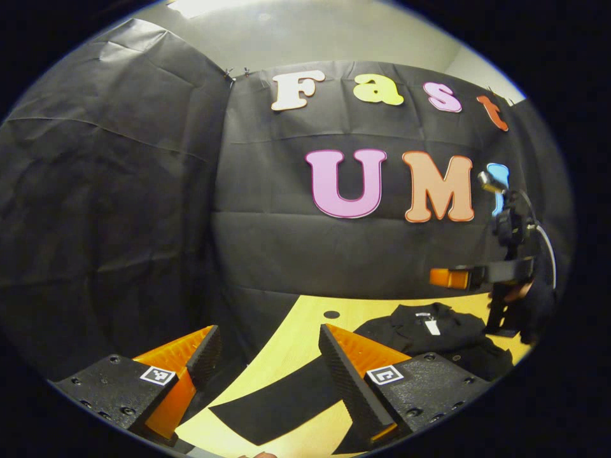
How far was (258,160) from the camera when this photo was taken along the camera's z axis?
0.828 metres

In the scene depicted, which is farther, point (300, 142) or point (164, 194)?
point (300, 142)

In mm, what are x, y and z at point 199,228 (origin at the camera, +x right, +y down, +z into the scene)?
(-410, -5, 708)

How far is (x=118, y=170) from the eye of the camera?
0.326 meters

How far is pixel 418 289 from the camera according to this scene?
2.252 feet

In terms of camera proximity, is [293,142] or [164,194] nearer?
[164,194]

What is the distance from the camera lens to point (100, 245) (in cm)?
28.3

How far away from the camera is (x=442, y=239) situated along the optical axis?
0.656 m

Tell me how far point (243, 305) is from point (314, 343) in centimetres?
50.9

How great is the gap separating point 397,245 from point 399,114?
24.79 inches

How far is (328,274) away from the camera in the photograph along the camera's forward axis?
752 mm

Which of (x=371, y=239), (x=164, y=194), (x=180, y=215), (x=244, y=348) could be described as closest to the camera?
(x=164, y=194)

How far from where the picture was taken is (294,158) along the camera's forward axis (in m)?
0.793

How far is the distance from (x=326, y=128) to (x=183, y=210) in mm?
685

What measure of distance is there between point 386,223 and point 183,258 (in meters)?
0.746

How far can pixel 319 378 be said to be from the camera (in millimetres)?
281

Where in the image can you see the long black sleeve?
(277, 403)

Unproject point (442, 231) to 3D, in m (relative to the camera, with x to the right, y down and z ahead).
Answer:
(0.537, 0.008, 0.655)
